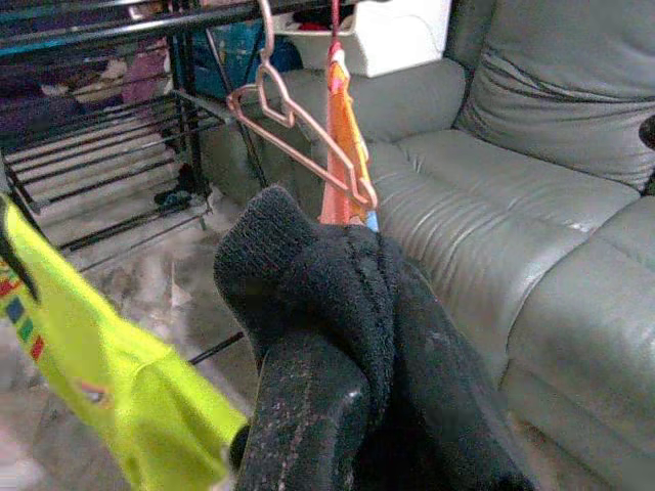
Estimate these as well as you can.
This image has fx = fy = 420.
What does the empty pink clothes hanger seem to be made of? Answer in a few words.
It looks like plastic.
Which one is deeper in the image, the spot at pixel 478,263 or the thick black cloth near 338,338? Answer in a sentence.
Of the thick black cloth near 338,338 and the spot at pixel 478,263, the one farther from the camera is the spot at pixel 478,263.
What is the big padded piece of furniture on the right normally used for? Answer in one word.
Sitting
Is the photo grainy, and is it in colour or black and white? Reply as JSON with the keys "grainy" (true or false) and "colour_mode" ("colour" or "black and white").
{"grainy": true, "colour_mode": "colour"}
